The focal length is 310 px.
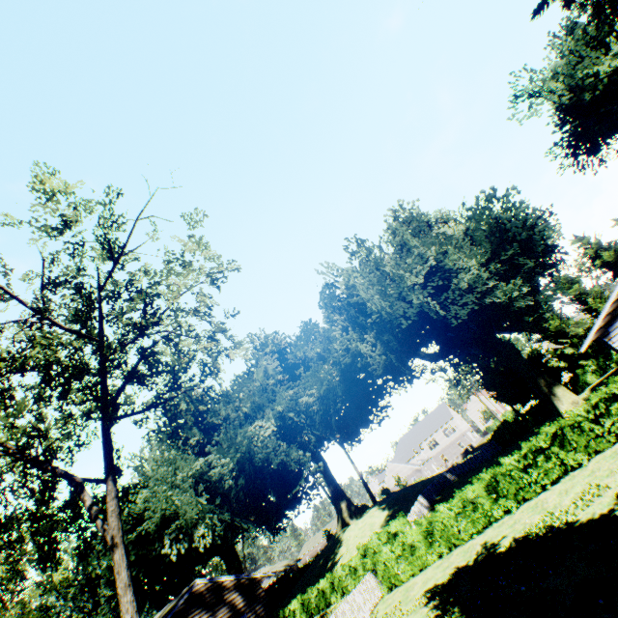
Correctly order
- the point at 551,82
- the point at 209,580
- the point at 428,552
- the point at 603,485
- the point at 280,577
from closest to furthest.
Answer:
the point at 603,485 → the point at 428,552 → the point at 209,580 → the point at 551,82 → the point at 280,577

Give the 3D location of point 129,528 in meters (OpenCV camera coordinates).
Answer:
(-15.74, 19.31, 27.16)

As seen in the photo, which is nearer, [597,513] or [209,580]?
[597,513]

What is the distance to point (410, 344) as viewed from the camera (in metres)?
30.2

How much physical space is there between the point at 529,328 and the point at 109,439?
126ft

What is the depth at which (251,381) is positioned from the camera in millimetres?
41844

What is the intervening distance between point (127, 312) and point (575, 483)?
841 inches

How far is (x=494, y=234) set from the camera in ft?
88.2

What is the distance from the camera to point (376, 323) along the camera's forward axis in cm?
3016

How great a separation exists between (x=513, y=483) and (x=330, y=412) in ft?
88.6

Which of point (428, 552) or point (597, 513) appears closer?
point (597, 513)

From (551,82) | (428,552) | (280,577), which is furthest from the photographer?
(280,577)

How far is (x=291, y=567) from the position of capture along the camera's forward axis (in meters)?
62.4

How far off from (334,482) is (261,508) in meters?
16.5

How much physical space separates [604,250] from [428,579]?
45076mm

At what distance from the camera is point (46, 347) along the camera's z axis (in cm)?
1304

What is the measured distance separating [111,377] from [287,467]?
2154 cm

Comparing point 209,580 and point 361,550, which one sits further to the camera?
point 361,550

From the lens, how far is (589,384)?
3609 centimetres

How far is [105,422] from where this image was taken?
13.7 metres

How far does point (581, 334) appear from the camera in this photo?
38.8 metres

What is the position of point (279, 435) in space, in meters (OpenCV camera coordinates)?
(-3.17, 13.65, 33.22)

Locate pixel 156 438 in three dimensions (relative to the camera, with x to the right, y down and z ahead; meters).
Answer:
(-18.46, 15.76, 37.50)
